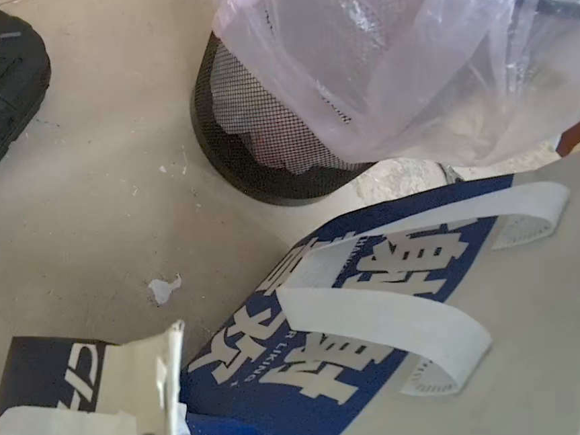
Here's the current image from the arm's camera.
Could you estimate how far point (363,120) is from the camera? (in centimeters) 29 cm.
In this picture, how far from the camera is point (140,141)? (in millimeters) 419 mm.
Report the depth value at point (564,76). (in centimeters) 27 cm.
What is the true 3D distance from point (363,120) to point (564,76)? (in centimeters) 9 cm.
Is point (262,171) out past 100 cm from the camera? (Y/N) N.
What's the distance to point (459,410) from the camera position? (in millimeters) 168 mm.
